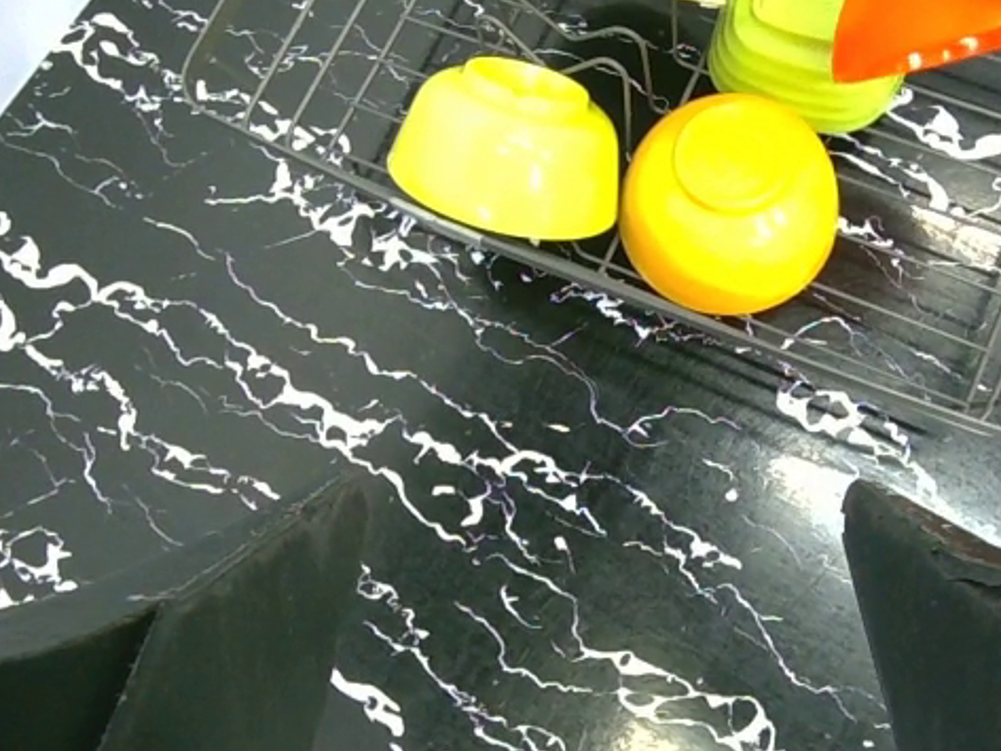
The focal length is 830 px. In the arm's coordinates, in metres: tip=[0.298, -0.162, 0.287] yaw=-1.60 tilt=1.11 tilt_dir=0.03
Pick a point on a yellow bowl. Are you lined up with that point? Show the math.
Yellow bowl: at (508, 149)
Where the gripper would land if lowered vertically: (669, 555)
Gap right in the picture ≈ -0.063 m
Gap up in the picture ≈ 0.165 m
Picture right, in the arm's axes = (cos(yaw), sin(yaw)) = (cos(-1.60), sin(-1.60)) = (-0.029, -1.000)
Picture up, in the arm's axes = (-sin(yaw), cos(yaw)) = (1.000, -0.029)
Move = gap right · picture right + gap up · picture up = -0.063 · (-0.029, -1.000) + 0.165 · (1.000, -0.029) = (0.167, 0.058) m
New position = tip + move = (0.298, -0.162) + (0.167, 0.058) = (0.465, -0.104) m
Length of the move = √(0.167² + 0.058²) = 0.177 m
Lined up (within 0.02 m)? 0.177 ≥ 0.02, so no
